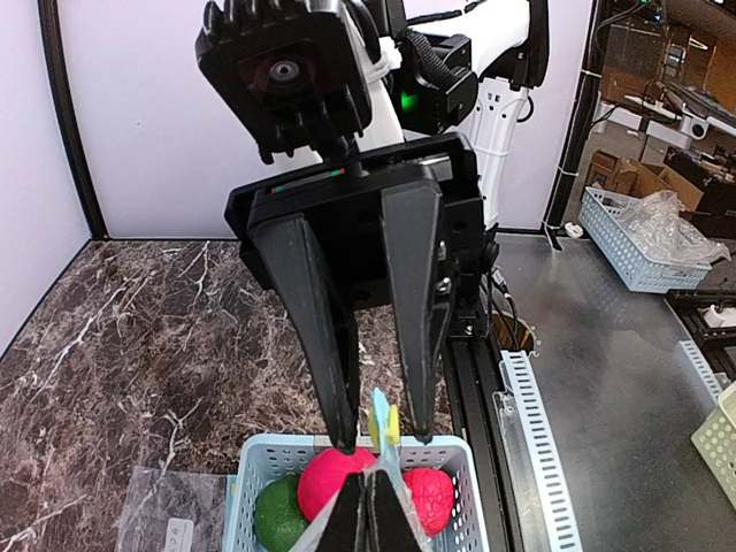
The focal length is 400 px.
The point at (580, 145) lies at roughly 64.3 centimeters from the camera.
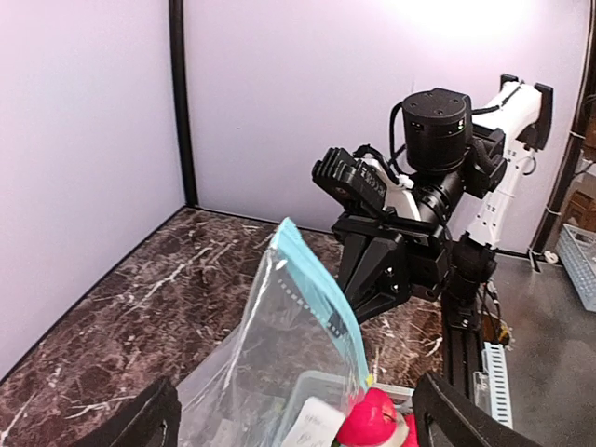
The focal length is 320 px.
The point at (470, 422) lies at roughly 5.8 centimeters from the camera.
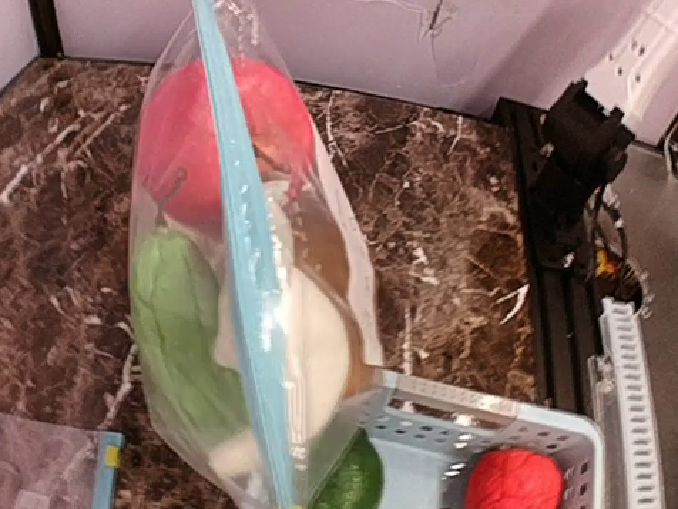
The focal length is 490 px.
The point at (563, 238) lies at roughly 47.4 centimeters from the camera.
